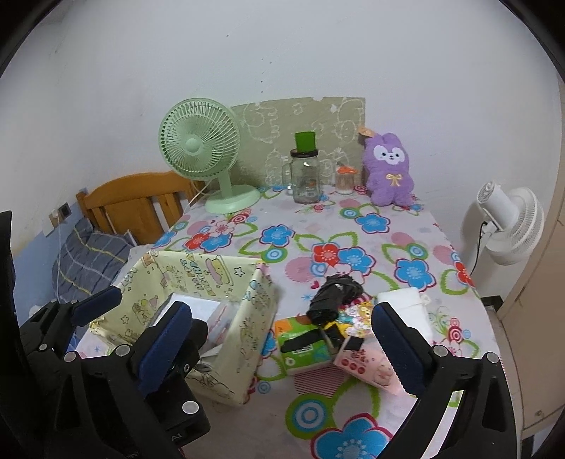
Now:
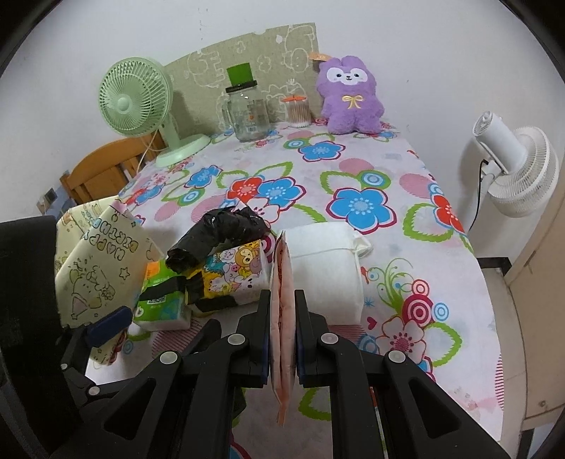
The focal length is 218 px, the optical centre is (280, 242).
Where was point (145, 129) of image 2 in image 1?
[207, 174]
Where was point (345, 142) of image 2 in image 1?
[388, 215]
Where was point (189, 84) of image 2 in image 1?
[243, 134]
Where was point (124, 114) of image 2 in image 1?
[191, 155]
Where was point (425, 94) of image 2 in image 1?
[442, 167]
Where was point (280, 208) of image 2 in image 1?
[362, 274]
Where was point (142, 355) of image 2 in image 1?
[282, 392]
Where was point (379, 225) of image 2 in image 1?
[427, 286]
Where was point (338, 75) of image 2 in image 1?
[383, 154]
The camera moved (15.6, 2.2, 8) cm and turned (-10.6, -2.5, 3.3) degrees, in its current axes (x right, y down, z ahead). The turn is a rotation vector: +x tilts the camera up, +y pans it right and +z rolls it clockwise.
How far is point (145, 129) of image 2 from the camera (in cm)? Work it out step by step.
Same point in image 1: (207, 174)
Lens distortion: too large to triangulate
Depth by eye ≈ 40.5 cm
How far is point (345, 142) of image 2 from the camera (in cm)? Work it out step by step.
Same point in image 1: (388, 215)
Lens distortion: too large to triangulate
Depth by eye ≈ 37.7 cm
